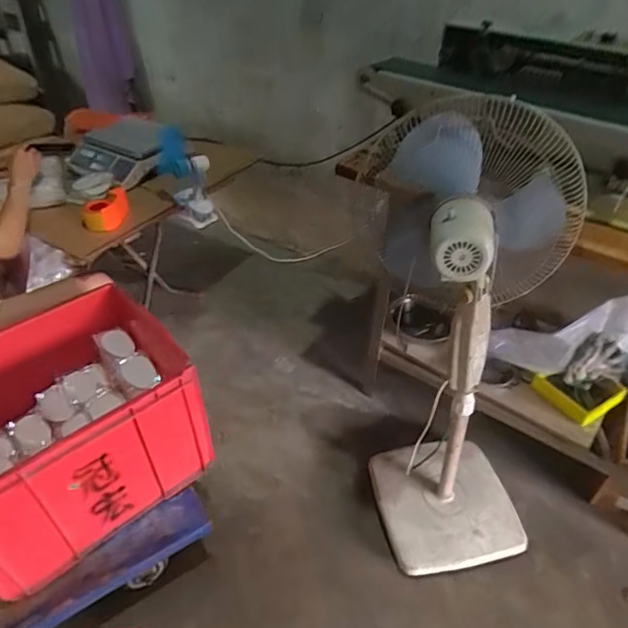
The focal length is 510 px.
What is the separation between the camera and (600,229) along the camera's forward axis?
3.270 feet

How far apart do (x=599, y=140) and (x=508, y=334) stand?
55.9 cm

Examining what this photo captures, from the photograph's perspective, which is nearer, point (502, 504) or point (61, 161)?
point (502, 504)

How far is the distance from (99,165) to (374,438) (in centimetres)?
124.6

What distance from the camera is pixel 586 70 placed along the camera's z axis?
106.4 centimetres

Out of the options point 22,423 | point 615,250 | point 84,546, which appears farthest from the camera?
point 22,423

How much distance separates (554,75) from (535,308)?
2.444ft

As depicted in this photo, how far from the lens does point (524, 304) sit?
1614 mm

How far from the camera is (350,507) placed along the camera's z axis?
143.8 cm

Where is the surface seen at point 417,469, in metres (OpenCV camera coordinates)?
(0.302, 0.452, 1.475)

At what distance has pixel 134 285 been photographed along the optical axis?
2.020 meters

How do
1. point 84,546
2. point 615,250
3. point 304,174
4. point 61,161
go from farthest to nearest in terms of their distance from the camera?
point 304,174 → point 61,161 → point 84,546 → point 615,250

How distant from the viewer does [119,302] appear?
4.132 feet

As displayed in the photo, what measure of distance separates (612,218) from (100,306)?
118.6 cm

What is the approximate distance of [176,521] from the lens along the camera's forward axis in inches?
47.33

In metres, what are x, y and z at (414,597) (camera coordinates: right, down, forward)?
(0.252, 0.713, 1.275)

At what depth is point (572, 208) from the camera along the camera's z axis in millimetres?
946

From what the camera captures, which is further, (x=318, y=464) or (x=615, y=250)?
(x=318, y=464)

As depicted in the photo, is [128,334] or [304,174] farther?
[304,174]

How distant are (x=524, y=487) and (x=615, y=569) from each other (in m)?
0.289

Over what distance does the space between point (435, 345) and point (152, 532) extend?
91.2 cm

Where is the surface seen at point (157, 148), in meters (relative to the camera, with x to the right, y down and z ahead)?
(-0.464, -0.491, 1.499)

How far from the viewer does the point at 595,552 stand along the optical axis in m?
1.379
